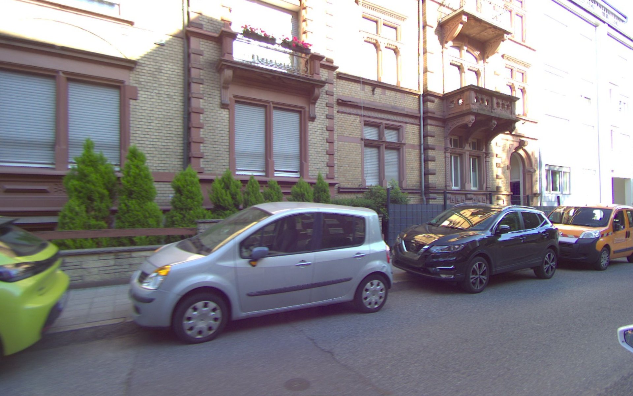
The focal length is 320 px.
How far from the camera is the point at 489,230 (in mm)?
6468

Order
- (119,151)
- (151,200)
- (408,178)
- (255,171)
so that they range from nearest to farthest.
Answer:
(151,200) < (119,151) < (255,171) < (408,178)

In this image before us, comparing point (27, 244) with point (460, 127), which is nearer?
point (27, 244)

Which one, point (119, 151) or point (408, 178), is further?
point (408, 178)

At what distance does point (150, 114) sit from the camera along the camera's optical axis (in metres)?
8.44

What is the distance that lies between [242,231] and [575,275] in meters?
7.63

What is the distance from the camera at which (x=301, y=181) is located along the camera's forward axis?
9.05 meters

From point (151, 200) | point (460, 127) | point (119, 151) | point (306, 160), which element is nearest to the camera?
point (151, 200)

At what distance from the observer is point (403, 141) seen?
507 inches

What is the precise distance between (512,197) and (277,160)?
48.3 ft

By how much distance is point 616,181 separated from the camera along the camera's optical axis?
84.3 ft

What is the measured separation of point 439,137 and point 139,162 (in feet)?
37.0

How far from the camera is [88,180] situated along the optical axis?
21.6 feet

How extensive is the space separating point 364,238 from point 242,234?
1.90m

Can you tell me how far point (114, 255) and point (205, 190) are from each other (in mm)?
3095

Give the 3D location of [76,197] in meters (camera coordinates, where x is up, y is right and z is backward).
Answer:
(0.05, -4.87, -6.51)

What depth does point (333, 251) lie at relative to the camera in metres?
4.58

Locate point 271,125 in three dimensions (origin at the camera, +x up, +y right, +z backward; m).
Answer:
(2.23, -1.47, -10.09)

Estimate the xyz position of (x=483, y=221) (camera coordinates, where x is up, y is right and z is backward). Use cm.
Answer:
(-55, 437, -862)

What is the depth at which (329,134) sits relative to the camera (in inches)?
430

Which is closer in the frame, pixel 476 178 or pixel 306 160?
pixel 306 160

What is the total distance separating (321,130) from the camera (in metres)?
10.8

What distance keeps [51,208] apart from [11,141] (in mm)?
1654
